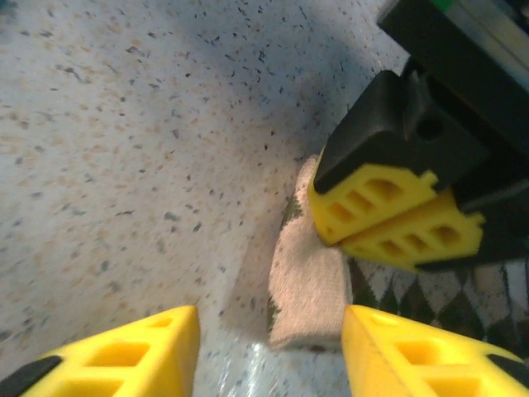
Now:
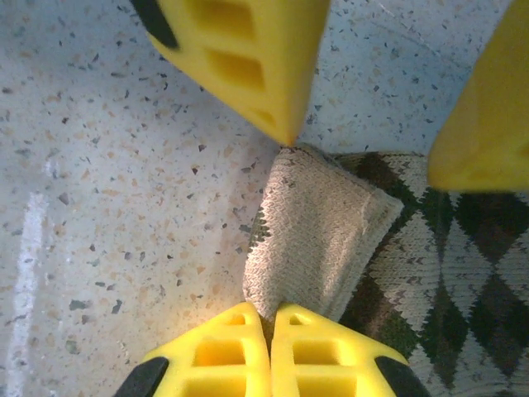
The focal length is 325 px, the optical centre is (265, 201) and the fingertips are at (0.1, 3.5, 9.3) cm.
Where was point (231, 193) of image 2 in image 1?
[284, 171]
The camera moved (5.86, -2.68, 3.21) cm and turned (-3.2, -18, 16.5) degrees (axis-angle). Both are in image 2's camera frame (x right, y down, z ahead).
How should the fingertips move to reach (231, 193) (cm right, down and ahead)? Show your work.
Match in image 1: (284, 171)
Lens distortion: small
With the camera's turn undone = (284, 171) rotated by (3.2, 18, -16.5) degrees = (378, 130)
Shift in x = 378 − 231 = 147 px
Pixels from centre = 378 − 265 = 113 px
Depth = (focal length × move right − pixels from centre × move ahead) / shift = (325 × 5.86 − 113 × 3.21) / 147 = (1904.5 − 362.73) / 147 = 1541.77 / 147 = 10.5 cm
Right of the camera = (x − centre x) × depth / focal length = (231 − 265) × 10.5 / 325 = -1.1 cm
Down from the camera = (y − centre y) × depth / focal length = (193 − 201) × 10.5 / 325 = -0.3 cm
From the fingertips = (right, down, depth) − fingertips = (-1.1, -0.3, 10.5) − (0.1, 3.5, 9.3) = (-1.2, -3.8, 1.2) cm
Would the fingertips close on that exact spot? no
